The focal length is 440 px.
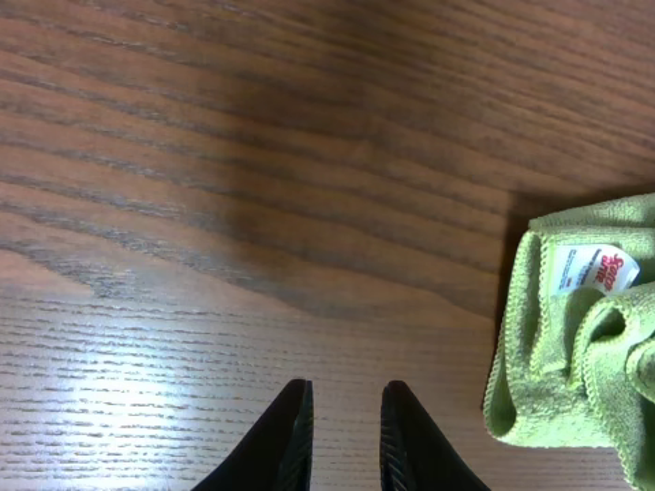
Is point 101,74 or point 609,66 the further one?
point 609,66

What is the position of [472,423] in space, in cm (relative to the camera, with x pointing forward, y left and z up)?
(19.6, -6.5, -8.0)

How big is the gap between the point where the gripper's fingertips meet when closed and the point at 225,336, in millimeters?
84

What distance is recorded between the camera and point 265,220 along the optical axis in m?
0.166

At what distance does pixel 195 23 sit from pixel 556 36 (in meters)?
0.145

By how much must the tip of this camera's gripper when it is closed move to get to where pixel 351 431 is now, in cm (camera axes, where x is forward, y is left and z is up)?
(8.9, -0.7, -4.4)

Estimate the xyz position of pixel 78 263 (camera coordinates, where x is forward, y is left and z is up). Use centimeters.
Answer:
(15.5, 8.6, -0.6)

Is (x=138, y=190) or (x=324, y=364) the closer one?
(x=138, y=190)

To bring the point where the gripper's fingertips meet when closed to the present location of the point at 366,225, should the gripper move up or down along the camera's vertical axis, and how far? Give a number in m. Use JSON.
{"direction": "up", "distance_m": 0.042}

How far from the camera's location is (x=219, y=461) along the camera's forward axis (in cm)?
17.4

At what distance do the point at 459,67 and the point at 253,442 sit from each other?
16.1 cm

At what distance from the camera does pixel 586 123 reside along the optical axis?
0.189 m

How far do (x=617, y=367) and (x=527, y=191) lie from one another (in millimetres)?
80

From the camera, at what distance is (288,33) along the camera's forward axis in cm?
16.0

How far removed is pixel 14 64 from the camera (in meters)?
0.145

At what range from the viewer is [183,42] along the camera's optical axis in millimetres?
154

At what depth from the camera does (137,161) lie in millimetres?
155

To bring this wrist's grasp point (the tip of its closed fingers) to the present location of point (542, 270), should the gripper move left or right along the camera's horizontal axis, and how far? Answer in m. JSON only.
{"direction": "right", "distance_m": 0.078}

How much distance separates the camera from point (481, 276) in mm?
187

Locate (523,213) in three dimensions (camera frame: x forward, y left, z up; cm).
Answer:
(18.8, -8.5, 1.4)

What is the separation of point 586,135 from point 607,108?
0.054ft

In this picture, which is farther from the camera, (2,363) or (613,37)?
(613,37)

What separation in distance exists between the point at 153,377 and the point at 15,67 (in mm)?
114

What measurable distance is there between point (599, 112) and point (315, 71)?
12.7 cm

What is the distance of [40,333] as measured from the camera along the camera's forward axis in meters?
0.156
